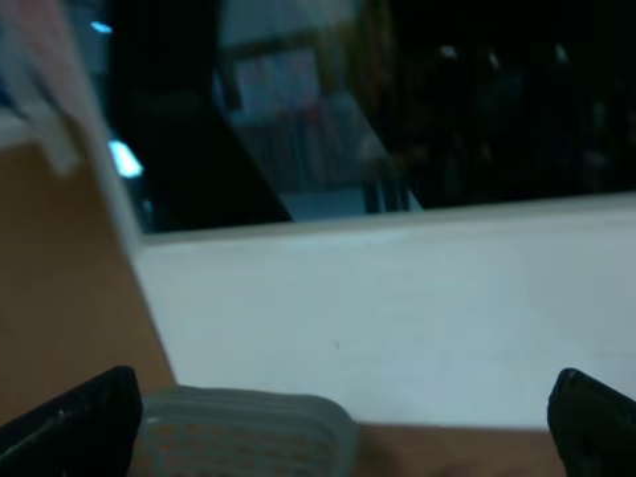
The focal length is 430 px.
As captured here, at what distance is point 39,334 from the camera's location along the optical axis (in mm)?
586

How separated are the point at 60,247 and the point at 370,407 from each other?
1.829 ft

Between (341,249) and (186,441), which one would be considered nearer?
(186,441)

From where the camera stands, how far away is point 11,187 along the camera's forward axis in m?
0.571

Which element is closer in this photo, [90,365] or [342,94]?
[342,94]

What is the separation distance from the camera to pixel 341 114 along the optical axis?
608 mm

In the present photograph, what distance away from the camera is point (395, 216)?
0.641 metres

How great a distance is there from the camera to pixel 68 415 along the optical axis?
78 millimetres

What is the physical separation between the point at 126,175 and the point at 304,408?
20.00 inches

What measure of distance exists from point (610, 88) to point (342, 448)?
20.70 inches

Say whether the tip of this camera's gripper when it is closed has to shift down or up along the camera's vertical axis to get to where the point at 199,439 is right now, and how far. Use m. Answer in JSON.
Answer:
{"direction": "down", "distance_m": 0.203}

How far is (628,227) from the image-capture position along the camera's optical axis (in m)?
0.541

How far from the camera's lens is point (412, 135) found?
59.2 centimetres

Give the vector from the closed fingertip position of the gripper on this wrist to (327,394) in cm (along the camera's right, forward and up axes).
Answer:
(1.5, 67.9, -24.7)

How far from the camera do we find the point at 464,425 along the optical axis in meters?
0.718

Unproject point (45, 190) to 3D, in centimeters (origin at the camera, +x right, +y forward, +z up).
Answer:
(-37.7, 61.5, 6.7)

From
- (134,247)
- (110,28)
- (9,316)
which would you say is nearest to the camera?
(9,316)

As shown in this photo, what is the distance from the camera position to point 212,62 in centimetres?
63.1

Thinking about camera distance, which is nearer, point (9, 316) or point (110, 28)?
point (9, 316)

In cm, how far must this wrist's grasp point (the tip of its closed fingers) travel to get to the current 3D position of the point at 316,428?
38.6

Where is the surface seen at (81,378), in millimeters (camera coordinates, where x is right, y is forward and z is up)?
(-341, 638, -203)

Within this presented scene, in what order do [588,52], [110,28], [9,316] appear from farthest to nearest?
[110,28], [9,316], [588,52]

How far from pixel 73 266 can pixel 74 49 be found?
33.5 centimetres

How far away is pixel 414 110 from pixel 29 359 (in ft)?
1.973

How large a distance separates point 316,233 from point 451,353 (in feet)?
0.942

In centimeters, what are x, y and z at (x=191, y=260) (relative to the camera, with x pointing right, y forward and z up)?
(-21.3, 74.4, -3.7)

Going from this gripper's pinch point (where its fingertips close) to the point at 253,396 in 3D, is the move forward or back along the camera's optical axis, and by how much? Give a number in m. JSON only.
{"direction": "forward", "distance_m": 0.393}
